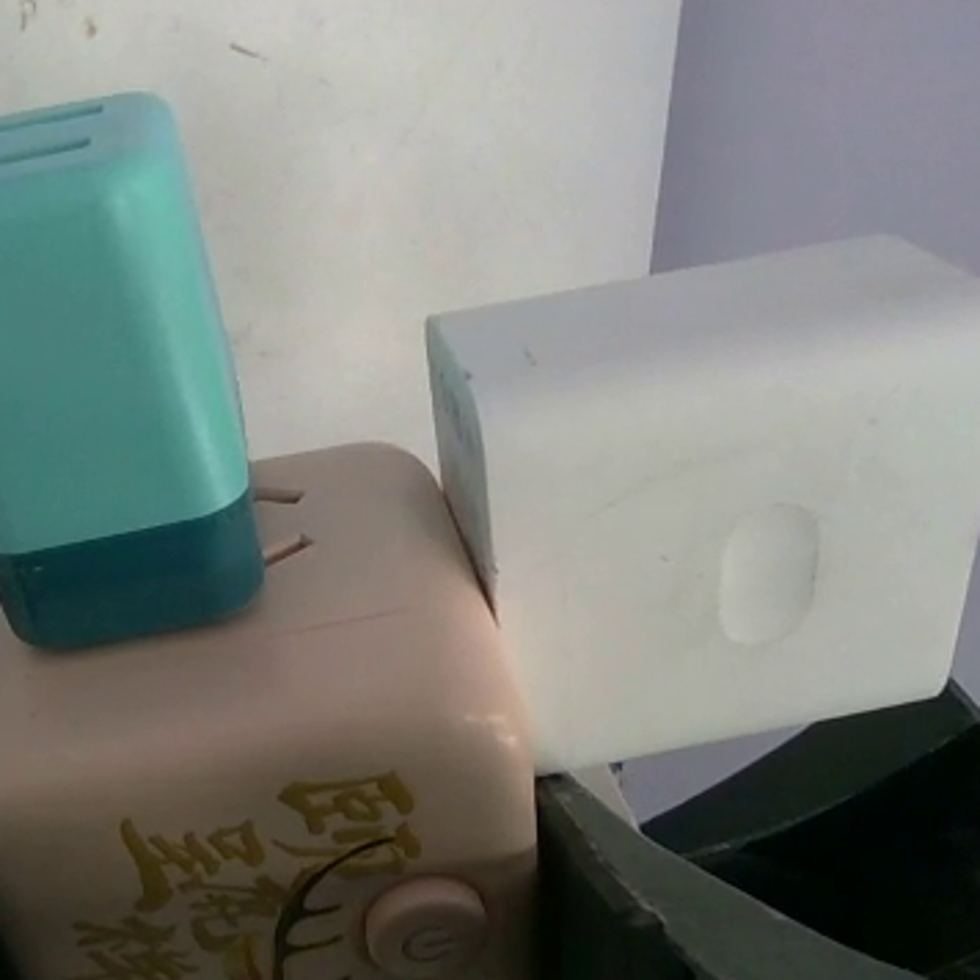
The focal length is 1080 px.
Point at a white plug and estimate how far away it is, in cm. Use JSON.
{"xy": [714, 474], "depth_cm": 11.0}
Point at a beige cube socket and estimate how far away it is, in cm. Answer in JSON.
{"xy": [243, 835], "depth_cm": 10.1}
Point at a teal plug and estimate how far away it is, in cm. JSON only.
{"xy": [37, 243], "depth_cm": 8.8}
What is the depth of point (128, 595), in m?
0.105
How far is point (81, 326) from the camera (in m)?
0.091
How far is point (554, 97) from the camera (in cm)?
38.7
